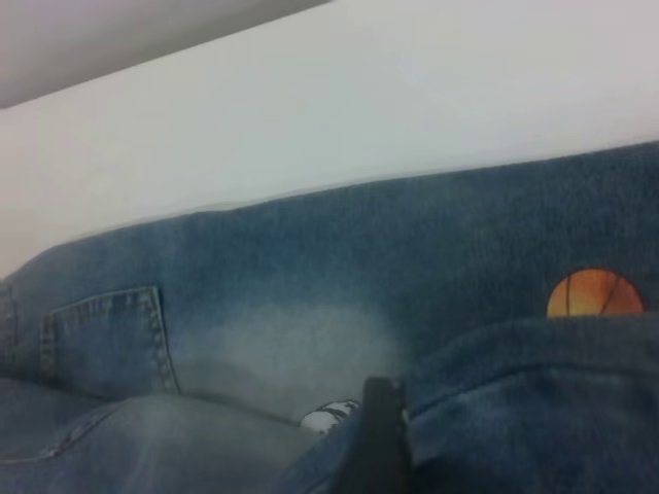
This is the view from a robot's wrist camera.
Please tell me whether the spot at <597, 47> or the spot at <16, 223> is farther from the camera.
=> the spot at <16, 223>
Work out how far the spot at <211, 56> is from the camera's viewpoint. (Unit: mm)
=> 349 mm
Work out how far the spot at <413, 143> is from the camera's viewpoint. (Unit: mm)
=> 249 mm
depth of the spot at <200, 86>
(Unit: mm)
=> 350 mm
